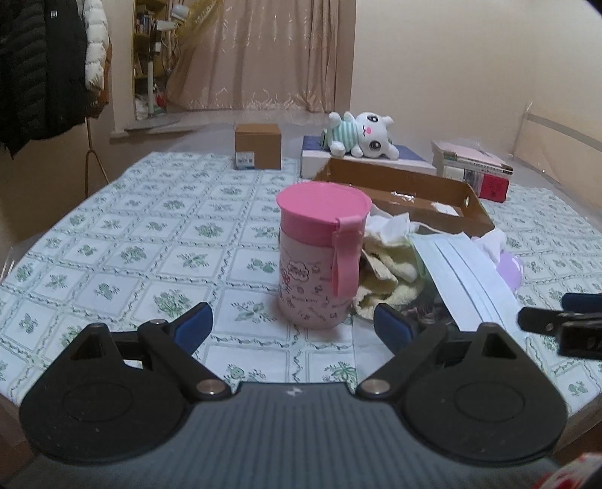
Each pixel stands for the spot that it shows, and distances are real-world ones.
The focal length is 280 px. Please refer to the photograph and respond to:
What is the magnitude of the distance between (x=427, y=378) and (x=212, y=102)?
240.1 centimetres

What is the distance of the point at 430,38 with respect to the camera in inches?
44.96

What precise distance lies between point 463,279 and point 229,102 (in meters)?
2.23

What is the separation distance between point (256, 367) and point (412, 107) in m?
1.58

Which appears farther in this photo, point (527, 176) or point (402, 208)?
point (527, 176)

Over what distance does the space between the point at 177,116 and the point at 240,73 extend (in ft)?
1.98

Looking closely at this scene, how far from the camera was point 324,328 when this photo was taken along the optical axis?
0.29 m

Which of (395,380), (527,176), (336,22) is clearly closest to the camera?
(395,380)

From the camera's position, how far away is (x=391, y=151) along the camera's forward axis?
66.8cm

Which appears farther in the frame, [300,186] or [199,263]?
[199,263]

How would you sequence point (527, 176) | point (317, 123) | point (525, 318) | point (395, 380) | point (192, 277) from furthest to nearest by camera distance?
point (317, 123)
point (527, 176)
point (192, 277)
point (525, 318)
point (395, 380)

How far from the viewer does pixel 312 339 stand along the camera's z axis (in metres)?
0.28

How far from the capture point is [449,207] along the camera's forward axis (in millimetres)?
522

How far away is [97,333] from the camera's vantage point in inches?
2.96

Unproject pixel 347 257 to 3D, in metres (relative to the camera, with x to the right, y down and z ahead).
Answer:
(0.046, 0.016, 0.238)

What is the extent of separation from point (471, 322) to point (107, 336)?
10.51 inches

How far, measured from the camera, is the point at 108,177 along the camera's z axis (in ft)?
5.08

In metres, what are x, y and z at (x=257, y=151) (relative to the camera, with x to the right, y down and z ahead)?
(-0.093, -0.225, 0.703)

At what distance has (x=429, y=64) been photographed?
1227mm

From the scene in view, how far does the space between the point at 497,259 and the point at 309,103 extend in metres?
2.03

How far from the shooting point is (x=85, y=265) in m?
0.34

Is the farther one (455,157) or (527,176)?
(527,176)

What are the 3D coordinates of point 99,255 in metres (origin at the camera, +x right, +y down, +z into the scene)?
(-0.307, 0.027, 0.368)
